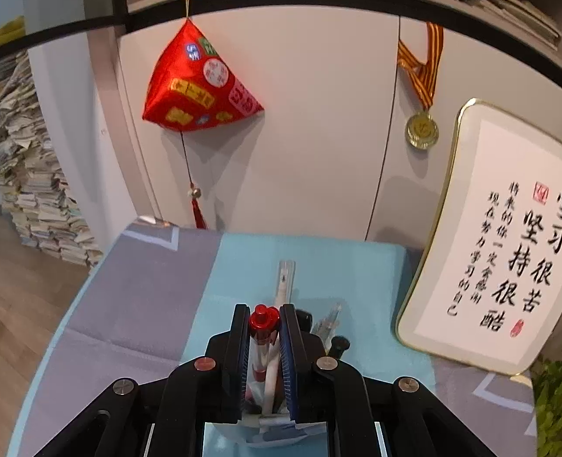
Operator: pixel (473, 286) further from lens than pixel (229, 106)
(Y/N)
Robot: N
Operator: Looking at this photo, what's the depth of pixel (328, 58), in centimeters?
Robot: 37.2
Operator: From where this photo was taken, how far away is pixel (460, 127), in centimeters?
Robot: 17.7
